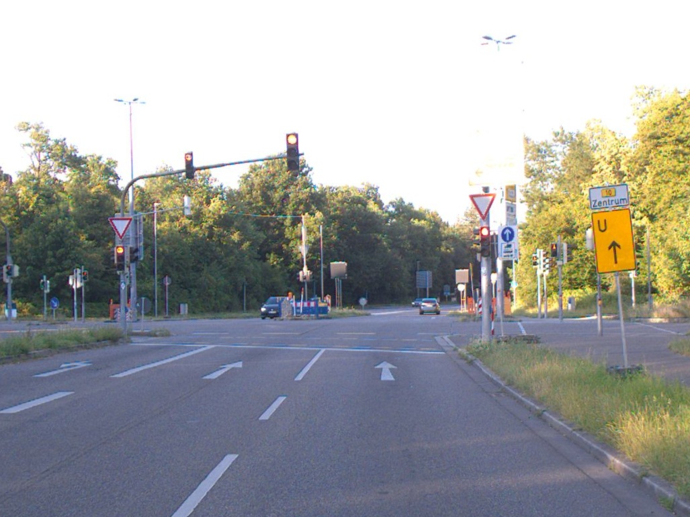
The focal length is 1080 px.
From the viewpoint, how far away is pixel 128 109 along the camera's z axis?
75.2 meters

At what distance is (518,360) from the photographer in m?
20.0

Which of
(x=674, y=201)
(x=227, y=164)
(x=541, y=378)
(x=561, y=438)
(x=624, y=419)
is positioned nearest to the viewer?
(x=624, y=419)

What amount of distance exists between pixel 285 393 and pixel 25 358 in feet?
33.6

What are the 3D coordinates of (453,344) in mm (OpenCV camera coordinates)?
(3101, 2332, 30673)

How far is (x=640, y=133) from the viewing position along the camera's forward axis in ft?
249

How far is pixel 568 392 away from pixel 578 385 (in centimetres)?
114

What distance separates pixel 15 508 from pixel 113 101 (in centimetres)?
6939

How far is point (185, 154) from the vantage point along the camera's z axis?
36.1 metres

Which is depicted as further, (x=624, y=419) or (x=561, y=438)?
(x=561, y=438)

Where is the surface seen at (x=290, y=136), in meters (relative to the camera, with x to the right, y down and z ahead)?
(-1.70, -3.66, 34.55)

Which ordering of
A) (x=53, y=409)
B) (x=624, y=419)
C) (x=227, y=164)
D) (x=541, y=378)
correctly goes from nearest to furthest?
(x=624, y=419)
(x=53, y=409)
(x=541, y=378)
(x=227, y=164)

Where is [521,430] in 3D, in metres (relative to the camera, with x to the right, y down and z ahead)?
(2.00, 1.86, 12.15)

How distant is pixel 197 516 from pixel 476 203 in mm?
23348

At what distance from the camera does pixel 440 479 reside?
29.0 feet

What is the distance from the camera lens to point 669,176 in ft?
254

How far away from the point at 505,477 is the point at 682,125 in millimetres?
73106

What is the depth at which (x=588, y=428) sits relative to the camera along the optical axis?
11.7 m

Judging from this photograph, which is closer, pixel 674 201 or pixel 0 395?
pixel 0 395

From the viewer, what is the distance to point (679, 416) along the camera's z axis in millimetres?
11143

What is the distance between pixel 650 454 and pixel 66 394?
9.82 meters

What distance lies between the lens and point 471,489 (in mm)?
8373
